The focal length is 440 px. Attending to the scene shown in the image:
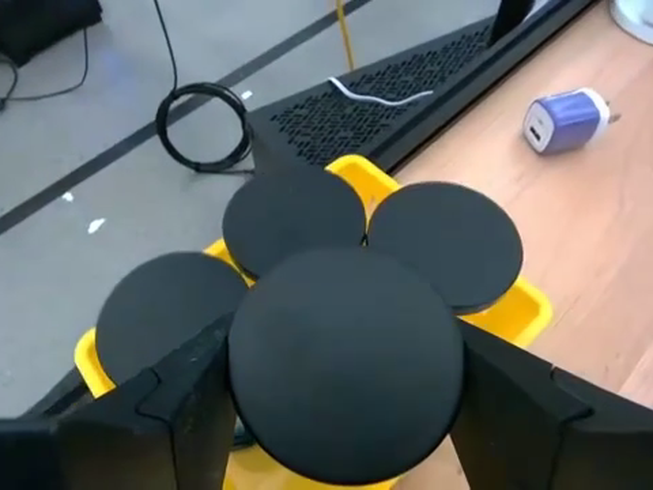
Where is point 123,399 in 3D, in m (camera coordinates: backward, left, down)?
(-0.061, 0.029, 0.022)

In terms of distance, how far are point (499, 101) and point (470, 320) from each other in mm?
196

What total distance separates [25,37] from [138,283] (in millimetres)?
2312

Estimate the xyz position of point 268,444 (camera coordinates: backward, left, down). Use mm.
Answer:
(-78, 11, 36)

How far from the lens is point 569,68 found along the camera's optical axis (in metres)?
0.337

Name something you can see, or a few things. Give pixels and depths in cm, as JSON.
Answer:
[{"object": "black round cap", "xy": [346, 368], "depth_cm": 8.2}, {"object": "tray", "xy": [523, 309], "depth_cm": 17.6}]

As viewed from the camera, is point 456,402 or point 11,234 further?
point 11,234

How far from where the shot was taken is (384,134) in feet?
0.921

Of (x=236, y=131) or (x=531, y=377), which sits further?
(x=236, y=131)

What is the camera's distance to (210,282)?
128 millimetres

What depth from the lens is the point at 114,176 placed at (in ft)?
4.807

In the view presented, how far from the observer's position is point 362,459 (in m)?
0.078

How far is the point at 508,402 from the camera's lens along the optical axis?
7.4 centimetres

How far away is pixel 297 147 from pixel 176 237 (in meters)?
0.771

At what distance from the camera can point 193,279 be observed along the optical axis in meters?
0.129

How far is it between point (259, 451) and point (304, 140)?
552mm

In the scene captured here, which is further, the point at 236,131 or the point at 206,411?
the point at 236,131

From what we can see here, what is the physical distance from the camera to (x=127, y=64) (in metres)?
1.798
